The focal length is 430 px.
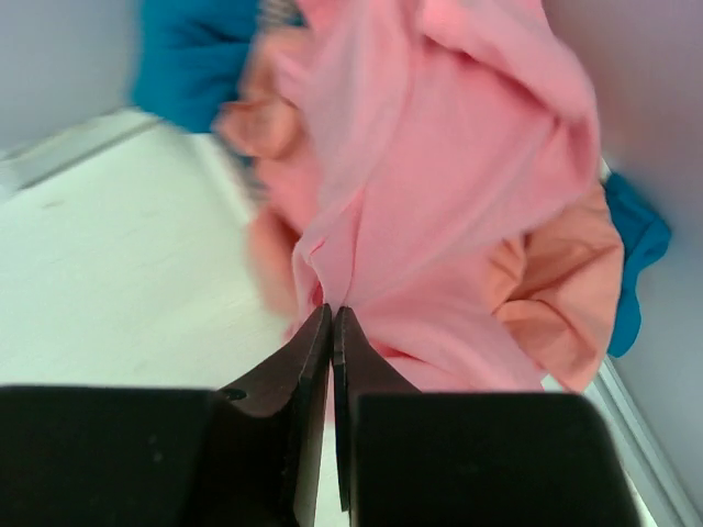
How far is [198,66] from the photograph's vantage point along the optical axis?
29.1cm

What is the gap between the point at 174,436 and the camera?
0.032 m

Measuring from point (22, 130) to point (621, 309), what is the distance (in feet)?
1.605

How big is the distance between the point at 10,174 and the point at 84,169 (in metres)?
0.070

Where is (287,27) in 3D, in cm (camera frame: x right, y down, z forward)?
(-4.9, -18.4, 32.4)

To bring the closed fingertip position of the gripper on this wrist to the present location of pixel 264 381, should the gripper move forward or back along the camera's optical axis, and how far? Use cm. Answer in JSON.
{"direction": "back", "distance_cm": 6.5}

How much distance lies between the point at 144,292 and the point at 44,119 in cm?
17.1

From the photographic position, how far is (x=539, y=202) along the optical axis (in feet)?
0.759

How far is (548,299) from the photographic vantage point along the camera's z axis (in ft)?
0.844

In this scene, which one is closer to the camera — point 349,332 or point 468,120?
point 349,332

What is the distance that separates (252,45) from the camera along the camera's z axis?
325 millimetres

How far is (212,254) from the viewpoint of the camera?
0.370 meters

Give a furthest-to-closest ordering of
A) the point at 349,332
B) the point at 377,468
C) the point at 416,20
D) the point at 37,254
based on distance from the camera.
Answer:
the point at 37,254 > the point at 416,20 > the point at 349,332 > the point at 377,468

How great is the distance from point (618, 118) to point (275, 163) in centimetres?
23.2

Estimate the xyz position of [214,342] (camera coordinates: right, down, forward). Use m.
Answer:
(-0.117, 0.062, 0.367)

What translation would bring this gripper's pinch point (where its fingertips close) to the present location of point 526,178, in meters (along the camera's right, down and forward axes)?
(0.100, -0.066, 0.080)

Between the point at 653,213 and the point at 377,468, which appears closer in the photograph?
the point at 377,468

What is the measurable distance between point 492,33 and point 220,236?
259 mm

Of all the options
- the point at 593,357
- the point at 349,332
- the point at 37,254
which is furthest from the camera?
the point at 37,254

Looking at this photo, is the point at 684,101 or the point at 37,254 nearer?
the point at 684,101

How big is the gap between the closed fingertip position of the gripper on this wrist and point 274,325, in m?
0.232

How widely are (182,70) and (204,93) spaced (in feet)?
0.063

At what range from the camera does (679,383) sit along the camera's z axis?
0.349 metres

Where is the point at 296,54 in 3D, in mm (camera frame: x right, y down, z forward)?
(-41, -159, 315)

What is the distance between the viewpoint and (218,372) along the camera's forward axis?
36.7cm

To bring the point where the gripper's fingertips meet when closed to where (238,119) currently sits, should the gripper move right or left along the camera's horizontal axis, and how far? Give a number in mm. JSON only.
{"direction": "left", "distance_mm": 76}

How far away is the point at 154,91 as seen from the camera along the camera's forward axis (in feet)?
0.969
